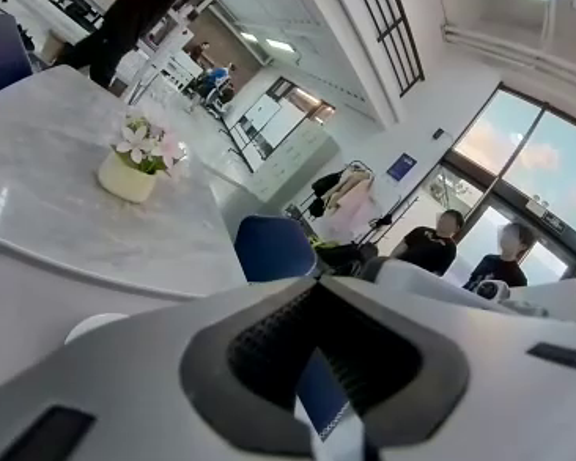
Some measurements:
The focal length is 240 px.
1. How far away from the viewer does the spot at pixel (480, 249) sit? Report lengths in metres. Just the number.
2.65
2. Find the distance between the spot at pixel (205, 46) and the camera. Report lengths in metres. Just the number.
4.29
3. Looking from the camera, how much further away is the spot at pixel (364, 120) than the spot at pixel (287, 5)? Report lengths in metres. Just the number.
1.15
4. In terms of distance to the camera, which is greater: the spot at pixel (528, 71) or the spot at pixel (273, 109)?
spot at pixel (273, 109)
